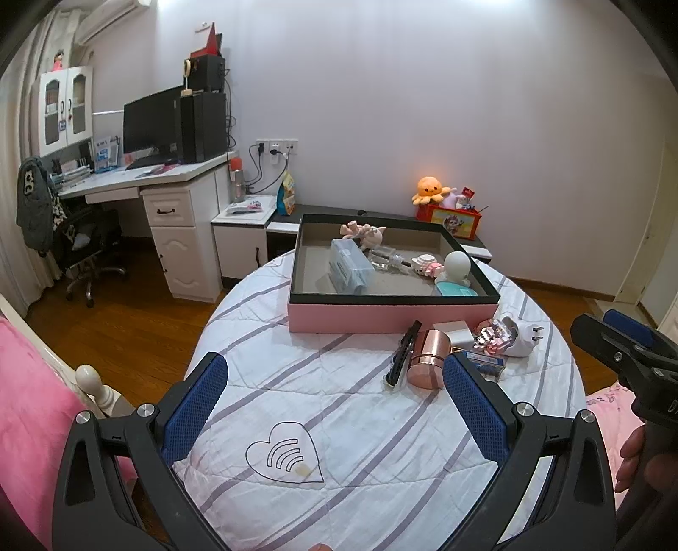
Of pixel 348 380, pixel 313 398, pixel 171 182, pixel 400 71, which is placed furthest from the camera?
pixel 400 71

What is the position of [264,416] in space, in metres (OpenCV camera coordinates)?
(-0.065, 0.130, 0.216)

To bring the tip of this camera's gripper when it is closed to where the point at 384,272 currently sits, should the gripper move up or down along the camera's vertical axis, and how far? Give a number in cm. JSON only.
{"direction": "up", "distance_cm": 4.4}

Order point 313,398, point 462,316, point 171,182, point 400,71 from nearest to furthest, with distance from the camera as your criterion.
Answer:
point 313,398 < point 462,316 < point 171,182 < point 400,71

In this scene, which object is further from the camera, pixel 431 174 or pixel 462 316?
pixel 431 174

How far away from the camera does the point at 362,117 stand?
1.210 m

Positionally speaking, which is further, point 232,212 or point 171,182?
point 232,212

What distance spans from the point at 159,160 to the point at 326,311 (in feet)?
4.991

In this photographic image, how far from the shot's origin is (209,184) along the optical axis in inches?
44.32

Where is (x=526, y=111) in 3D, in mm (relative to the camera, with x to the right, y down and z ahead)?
(1181, -1016, 1008)

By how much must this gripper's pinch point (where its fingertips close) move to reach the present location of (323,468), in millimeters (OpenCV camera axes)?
(-8, 126, 49)

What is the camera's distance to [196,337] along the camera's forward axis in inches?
45.02

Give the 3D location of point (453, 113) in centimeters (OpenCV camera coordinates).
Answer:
(67.0, -91.6, 112.8)

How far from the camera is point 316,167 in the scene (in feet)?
4.577

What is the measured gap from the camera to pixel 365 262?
338 mm

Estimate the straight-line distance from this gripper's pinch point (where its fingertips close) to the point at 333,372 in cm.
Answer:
15.2

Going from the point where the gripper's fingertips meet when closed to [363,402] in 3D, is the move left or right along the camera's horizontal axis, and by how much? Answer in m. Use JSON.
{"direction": "right", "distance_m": 0.030}

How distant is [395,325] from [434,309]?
5.2 cm

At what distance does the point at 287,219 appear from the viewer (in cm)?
133.4

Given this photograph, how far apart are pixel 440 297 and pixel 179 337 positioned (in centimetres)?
125.0

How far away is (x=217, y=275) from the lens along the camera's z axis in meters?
1.367

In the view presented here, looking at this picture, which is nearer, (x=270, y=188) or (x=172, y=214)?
(x=172, y=214)

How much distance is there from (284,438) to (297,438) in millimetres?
11

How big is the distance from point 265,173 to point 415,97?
3.162 ft

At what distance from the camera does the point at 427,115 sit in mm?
1160

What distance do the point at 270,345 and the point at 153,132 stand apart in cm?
163.7

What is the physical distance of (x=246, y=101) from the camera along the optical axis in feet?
3.854
